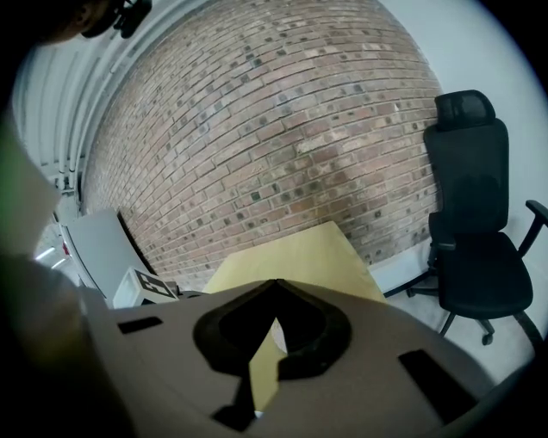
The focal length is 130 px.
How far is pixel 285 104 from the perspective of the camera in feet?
1.421

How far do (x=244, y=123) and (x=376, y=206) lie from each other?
0.736 meters

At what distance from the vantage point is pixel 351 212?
0.567m

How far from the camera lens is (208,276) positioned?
869mm

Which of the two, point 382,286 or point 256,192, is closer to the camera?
point 256,192

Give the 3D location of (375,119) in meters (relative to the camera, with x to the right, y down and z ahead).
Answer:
(0.449, -0.440, 0.393)

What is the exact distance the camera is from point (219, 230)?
2.295 feet

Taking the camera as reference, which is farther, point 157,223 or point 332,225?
point 157,223

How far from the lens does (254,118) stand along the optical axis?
0.470 m

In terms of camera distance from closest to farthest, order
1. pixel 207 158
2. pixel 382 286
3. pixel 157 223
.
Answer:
1. pixel 207 158
2. pixel 382 286
3. pixel 157 223

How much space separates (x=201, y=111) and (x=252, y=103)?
26.9 cm

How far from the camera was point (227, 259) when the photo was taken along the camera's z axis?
2.251 ft

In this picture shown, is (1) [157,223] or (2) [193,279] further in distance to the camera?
(2) [193,279]

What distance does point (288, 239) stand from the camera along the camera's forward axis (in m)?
0.609

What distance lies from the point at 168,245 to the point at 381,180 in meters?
1.407

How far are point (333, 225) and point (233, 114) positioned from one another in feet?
2.194

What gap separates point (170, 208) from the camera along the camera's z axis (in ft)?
2.288

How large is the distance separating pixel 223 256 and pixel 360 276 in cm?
73.4

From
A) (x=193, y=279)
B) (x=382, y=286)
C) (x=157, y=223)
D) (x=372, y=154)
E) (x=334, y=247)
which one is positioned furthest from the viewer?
(x=193, y=279)

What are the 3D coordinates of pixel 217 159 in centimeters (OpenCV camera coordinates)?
(-27.0, -28.3, 55.6)

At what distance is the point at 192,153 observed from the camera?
557mm

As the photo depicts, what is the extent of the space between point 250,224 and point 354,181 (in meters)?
0.541

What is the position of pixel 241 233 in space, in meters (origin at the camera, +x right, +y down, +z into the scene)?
(-0.175, 0.080, 0.687)
